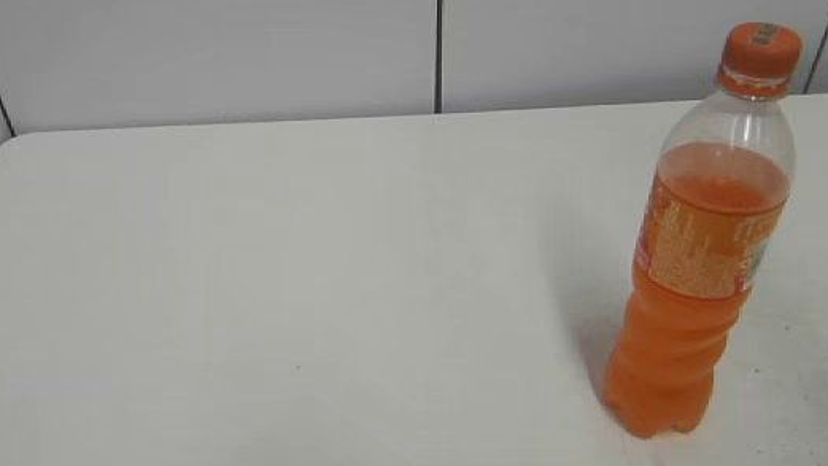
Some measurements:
Let's figure out how wide the bottle is. Use inches. Answer: About 2.3 in.
Give me the depth of the bottle. Use inches. Answer: It's roughly 15.1 in from the lens.
